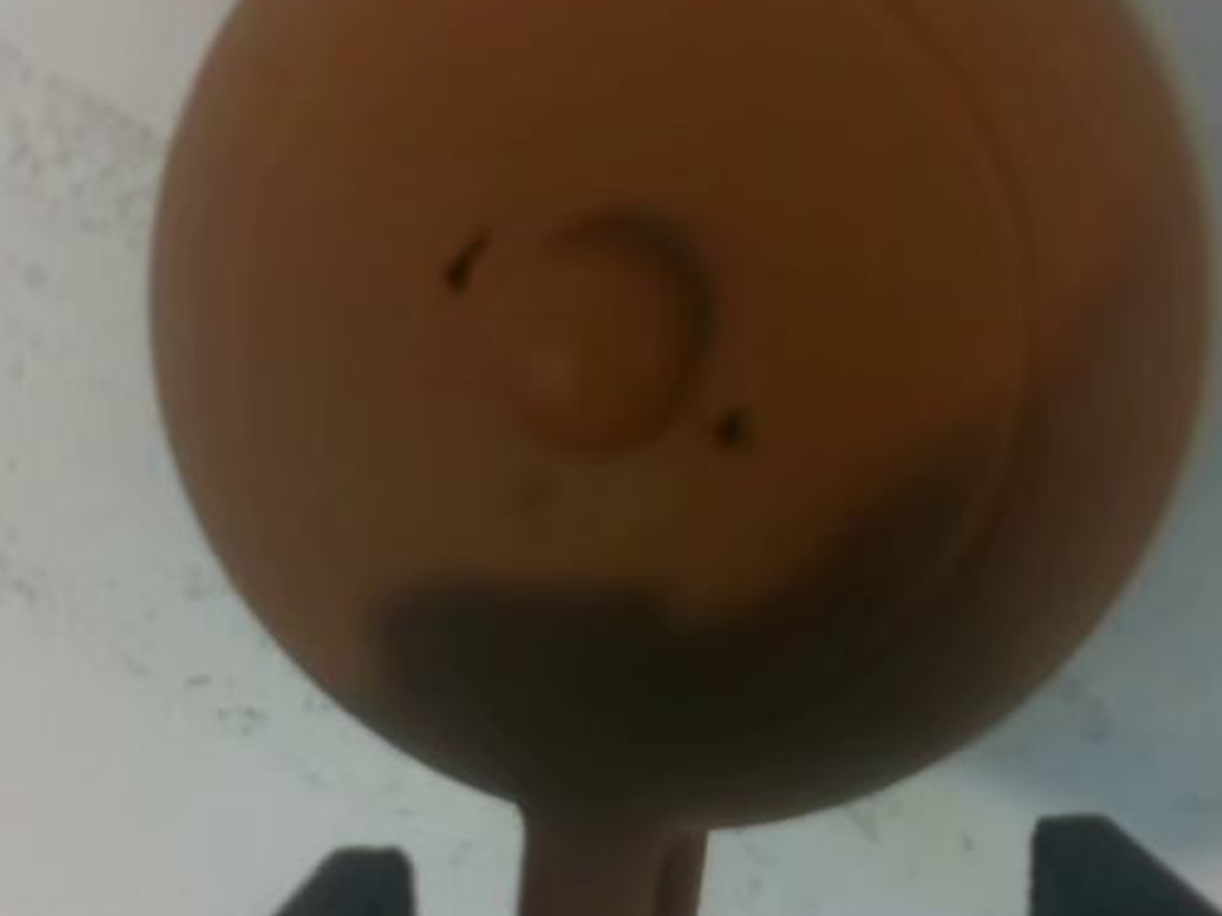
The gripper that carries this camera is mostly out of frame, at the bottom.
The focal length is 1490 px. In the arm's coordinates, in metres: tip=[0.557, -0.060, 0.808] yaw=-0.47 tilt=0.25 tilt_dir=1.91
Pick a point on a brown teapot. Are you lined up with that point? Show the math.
Brown teapot: pixel (679, 322)
Where the gripper would land: (685, 887)
Gap right in the picture ≈ -0.001 m
Gap up in the picture ≈ 0.046 m
Picture right, in the arm's axes = (cos(yaw), sin(yaw)) = (cos(-0.47), sin(-0.47)) = (0.892, -0.453)
Picture up, in the arm's axes = (-sin(yaw), cos(yaw)) = (0.453, 0.892)
Move = gap right × picture right + gap up × picture up = -0.001 × (0.892, -0.453) + 0.046 × (0.453, 0.892) = (0.020, 0.041) m
Goal = tip + move = (0.557, -0.060) + (0.020, 0.041) = (0.577, -0.019) m
Length of the move = √(0.020² + 0.041²) = 0.046 m
Lined up (within 0.02 m)? 0.046 ≥ 0.02, so no
